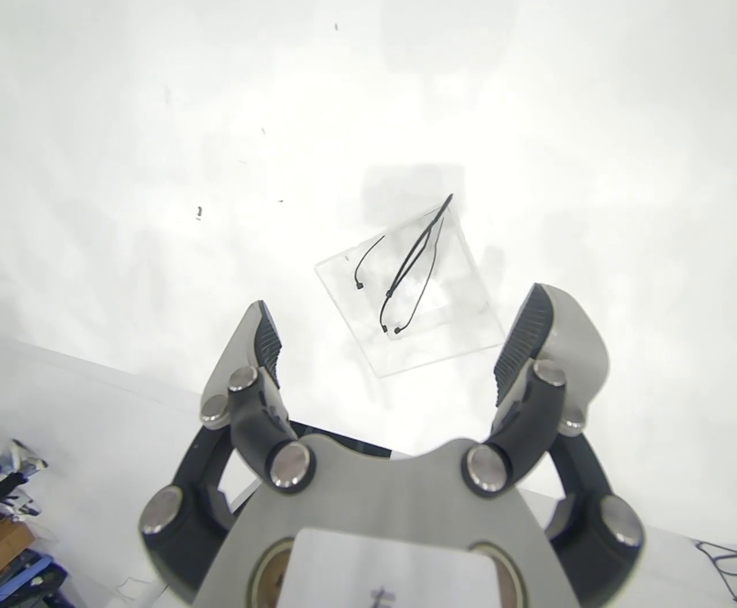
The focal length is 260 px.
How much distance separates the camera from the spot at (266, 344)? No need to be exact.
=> roughly 10 cm
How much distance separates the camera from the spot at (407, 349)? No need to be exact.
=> roughly 22 cm
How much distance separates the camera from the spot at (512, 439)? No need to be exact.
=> roughly 6 cm
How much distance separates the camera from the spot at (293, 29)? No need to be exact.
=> roughly 16 cm
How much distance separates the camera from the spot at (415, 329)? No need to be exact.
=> roughly 21 cm
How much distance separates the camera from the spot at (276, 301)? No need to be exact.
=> roughly 23 cm
